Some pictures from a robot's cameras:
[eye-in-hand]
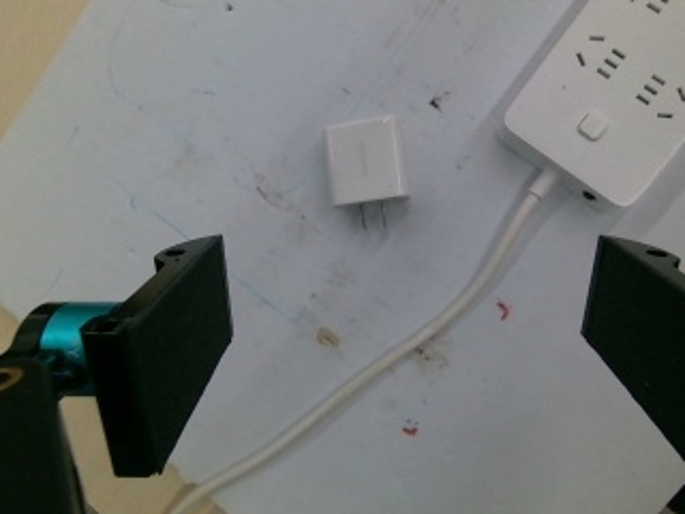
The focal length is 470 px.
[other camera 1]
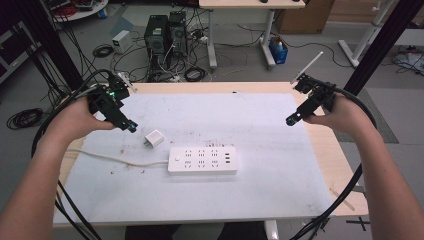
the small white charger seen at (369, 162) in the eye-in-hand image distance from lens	27 cm
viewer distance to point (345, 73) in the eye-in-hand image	30 cm
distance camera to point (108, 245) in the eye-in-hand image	34 cm
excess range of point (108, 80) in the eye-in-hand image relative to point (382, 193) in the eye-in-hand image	6 cm
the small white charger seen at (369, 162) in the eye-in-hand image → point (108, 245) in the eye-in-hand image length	20 cm
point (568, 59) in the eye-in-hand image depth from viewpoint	25 cm
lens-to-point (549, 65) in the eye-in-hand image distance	25 cm
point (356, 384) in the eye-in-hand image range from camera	30 cm
